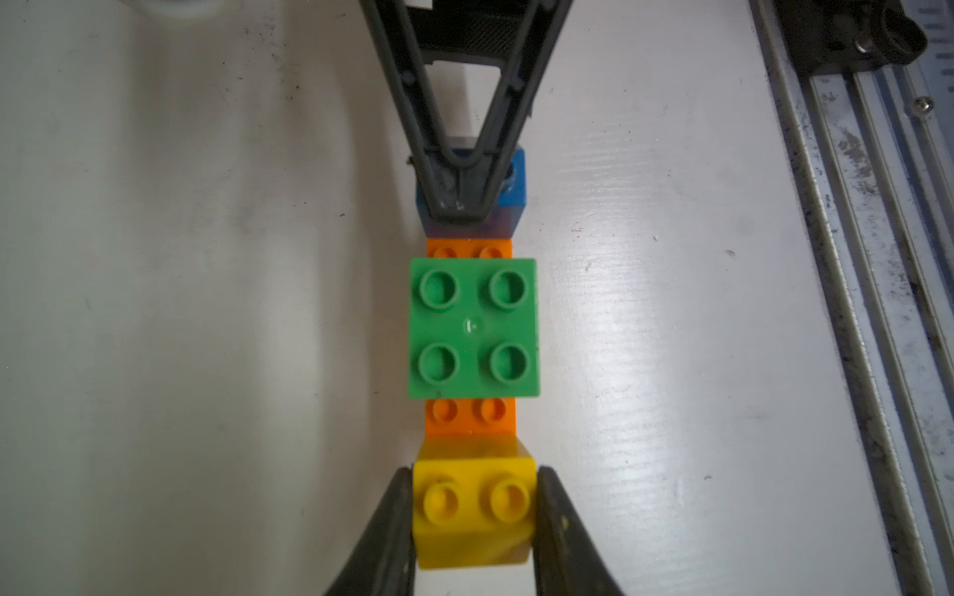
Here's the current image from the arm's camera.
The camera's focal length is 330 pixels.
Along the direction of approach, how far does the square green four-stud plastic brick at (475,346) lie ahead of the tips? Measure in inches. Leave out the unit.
0.3
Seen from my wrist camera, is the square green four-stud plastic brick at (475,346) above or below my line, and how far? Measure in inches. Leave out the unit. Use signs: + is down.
-1.6
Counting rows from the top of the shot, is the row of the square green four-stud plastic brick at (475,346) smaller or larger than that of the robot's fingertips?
smaller
